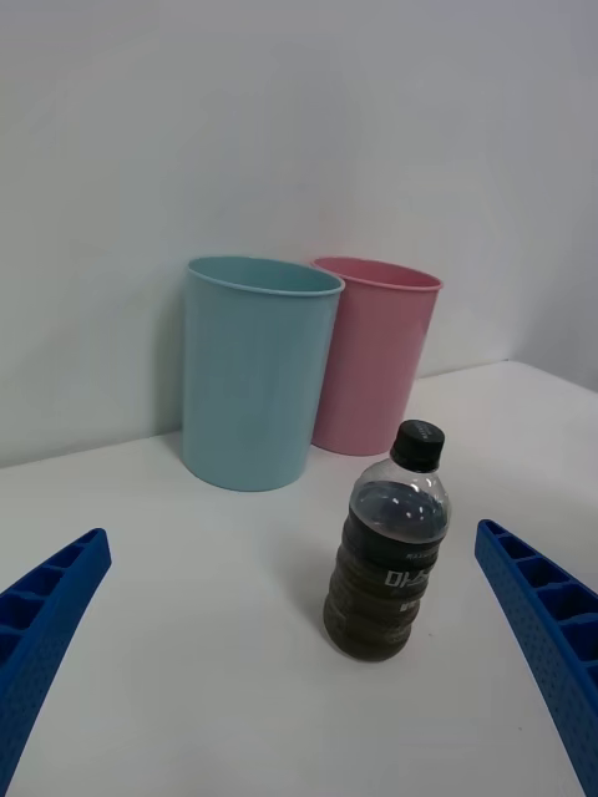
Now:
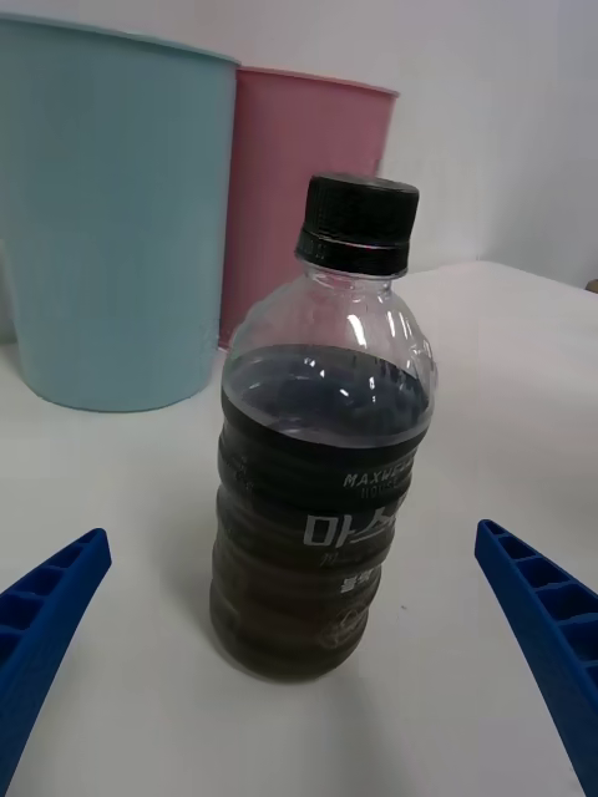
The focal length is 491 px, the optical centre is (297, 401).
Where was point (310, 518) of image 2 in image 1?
[389, 572]
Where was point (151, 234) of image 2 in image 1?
[285, 388]
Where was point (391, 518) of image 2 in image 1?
[427, 575]
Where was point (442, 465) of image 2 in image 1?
[461, 542]
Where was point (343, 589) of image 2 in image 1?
[401, 609]
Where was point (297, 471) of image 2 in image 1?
[385, 550]
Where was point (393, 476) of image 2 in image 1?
[428, 555]
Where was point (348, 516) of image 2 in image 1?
[407, 572]
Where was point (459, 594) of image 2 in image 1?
[465, 625]
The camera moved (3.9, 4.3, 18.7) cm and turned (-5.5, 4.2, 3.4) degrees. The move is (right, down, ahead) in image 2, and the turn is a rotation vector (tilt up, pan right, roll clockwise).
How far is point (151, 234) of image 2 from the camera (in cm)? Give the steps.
Same point in image 1: (285, 388)
Lens distortion: small
With the camera's turn undone = (285, 388) rotated by (5.5, -4.2, -3.4) degrees = (246, 342)
Disparity in y = 342 - 234 = 108 px
Pixels from centre = 342 - 401 = -59 px
Depth = (focal length * move down - pixels from centre * move ahead) / disparity = (491 * 4.3 - (-59) * 18.7) / 108 = (2111.3 - (-1103.3)) / 108 = 3214.6 / 108 = 29.8 cm
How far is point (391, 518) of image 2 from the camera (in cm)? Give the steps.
Same point in image 1: (427, 575)
Lens distortion: small
With the camera's turn undone = (427, 575) rotated by (5.5, -4.2, -3.4) degrees = (394, 515)
Disparity in x = 394 - 391 = 3 px, too small to triangulate
Depth by eye ≈ 16.4 cm
